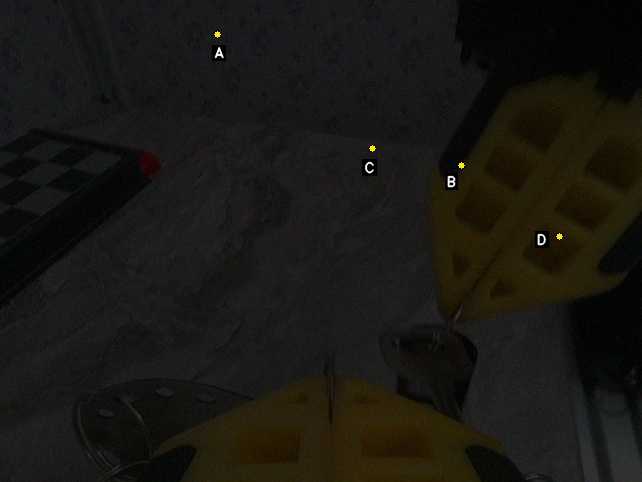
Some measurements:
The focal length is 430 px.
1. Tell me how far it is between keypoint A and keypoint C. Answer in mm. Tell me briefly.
316 mm
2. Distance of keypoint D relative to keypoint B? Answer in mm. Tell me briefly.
28 mm or so.
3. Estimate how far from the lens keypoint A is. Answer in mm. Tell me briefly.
Maybe 678 mm.
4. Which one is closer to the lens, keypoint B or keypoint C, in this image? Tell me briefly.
Keypoint B.
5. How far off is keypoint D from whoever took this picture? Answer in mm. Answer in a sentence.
The camera is 101 mm from keypoint D.
